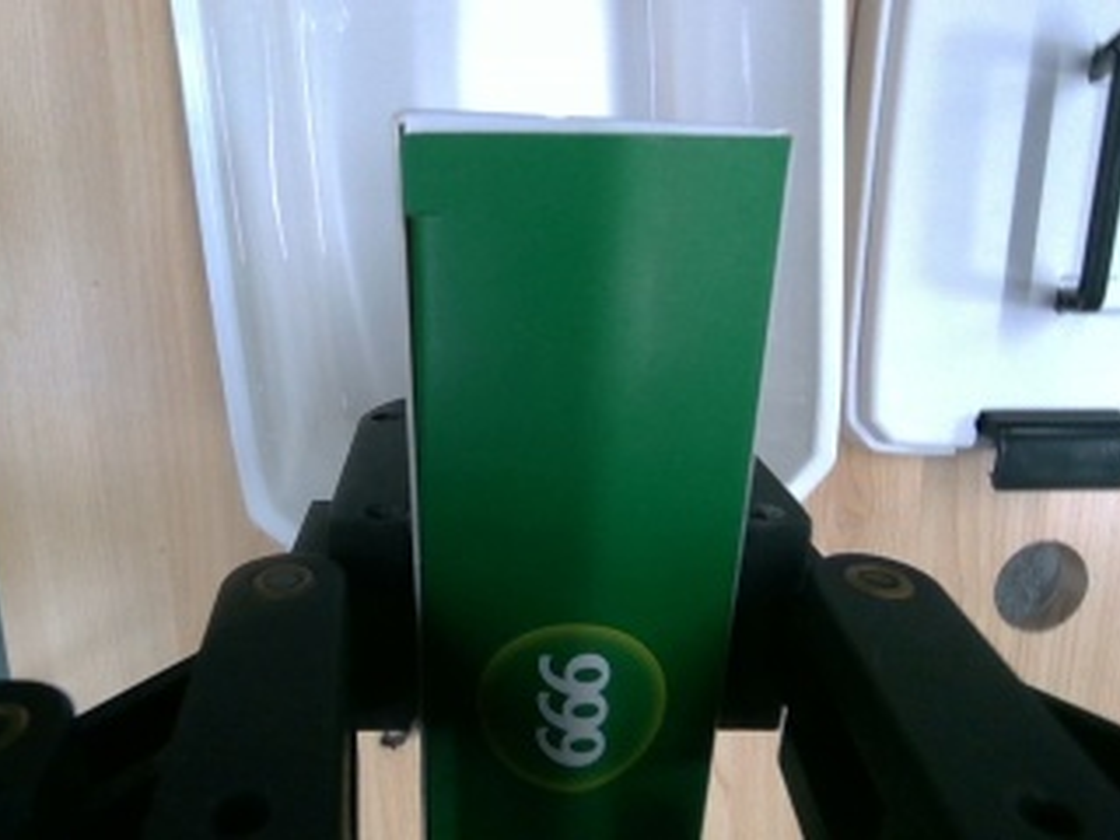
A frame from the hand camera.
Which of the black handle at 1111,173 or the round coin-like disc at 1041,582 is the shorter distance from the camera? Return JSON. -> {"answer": "black handle"}
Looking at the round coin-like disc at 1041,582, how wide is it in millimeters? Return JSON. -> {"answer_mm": 48}
